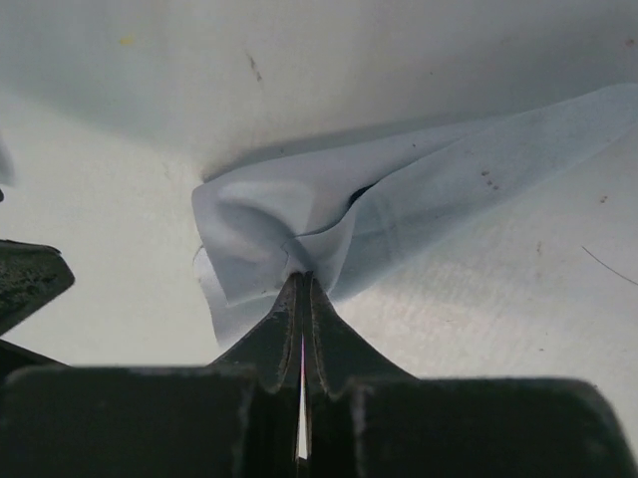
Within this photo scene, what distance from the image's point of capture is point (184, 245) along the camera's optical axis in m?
0.165

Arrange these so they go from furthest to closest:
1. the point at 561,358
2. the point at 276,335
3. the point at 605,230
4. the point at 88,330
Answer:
1. the point at 88,330
2. the point at 561,358
3. the point at 605,230
4. the point at 276,335

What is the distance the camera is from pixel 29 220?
177mm

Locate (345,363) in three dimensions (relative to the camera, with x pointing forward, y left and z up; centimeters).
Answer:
(7.8, -0.5, -2.3)

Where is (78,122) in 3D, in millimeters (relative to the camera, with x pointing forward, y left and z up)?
(149, 86, 41)

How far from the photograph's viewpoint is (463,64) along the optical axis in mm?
115

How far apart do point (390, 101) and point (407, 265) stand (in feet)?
0.180

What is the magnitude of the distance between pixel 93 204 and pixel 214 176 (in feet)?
0.183

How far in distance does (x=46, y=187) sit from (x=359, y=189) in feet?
0.410

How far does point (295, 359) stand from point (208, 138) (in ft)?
0.290

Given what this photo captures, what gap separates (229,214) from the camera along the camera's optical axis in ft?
0.482

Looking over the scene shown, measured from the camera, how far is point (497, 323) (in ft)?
0.490

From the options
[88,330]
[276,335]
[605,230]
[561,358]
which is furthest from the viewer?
[88,330]

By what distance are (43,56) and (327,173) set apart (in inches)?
4.09

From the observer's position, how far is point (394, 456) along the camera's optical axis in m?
0.029

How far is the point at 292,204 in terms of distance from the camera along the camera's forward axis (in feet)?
0.464

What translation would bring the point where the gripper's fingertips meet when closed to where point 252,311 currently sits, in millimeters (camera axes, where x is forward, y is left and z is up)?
(20, 21, -12)

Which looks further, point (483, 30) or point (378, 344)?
point (378, 344)

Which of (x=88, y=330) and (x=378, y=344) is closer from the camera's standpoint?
(x=378, y=344)

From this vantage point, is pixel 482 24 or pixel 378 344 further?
pixel 378 344

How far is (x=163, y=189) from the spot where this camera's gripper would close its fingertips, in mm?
62

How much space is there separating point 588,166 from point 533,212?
0.019 metres

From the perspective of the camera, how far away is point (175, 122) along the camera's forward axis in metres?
0.141

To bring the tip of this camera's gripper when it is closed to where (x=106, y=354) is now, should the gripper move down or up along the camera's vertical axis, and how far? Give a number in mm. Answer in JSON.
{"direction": "down", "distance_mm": 40}

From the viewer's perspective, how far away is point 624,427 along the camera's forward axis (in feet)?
0.520

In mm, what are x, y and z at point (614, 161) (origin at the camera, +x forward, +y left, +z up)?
(118, -80, 21)

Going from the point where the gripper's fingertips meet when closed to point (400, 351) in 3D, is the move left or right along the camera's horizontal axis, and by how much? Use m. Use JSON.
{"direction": "right", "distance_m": 0.036}
